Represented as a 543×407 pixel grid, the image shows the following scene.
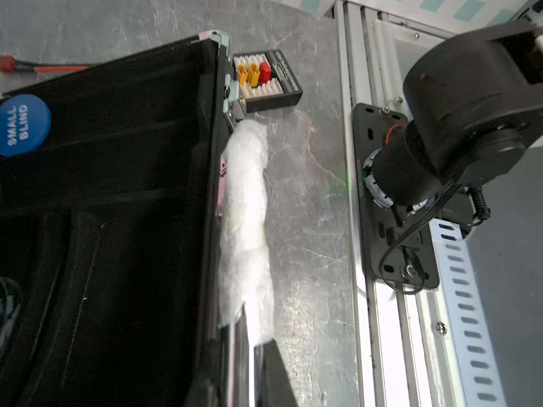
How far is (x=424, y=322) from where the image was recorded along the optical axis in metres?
0.261

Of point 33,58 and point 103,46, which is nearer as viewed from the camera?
point 33,58

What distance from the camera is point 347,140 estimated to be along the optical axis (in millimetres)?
330

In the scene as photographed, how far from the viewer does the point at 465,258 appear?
0.304 metres

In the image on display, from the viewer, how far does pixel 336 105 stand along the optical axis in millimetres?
351

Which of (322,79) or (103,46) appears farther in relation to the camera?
(322,79)

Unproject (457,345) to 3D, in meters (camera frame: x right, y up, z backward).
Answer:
(0.158, -0.114, -0.261)

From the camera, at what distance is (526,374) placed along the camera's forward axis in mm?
270

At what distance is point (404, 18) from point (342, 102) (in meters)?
0.251

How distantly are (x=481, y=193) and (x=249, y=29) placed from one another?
1.091ft

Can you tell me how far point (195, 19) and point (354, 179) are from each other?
0.902ft

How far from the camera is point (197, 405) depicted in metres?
0.065

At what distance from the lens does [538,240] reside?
1.135ft

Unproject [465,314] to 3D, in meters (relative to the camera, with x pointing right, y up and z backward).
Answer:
(0.175, -0.095, -0.277)

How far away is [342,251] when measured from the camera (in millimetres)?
268

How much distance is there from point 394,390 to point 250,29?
15.74 inches

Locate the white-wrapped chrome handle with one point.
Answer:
(246,201)

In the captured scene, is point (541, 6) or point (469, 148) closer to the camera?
point (469, 148)
